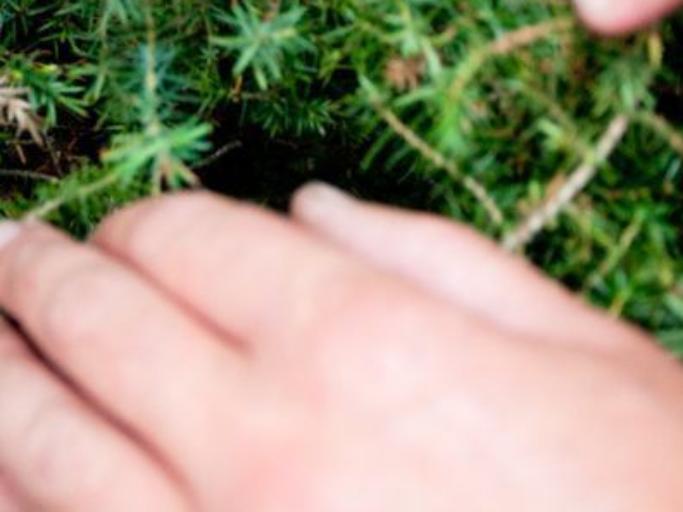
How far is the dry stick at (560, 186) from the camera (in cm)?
31.8
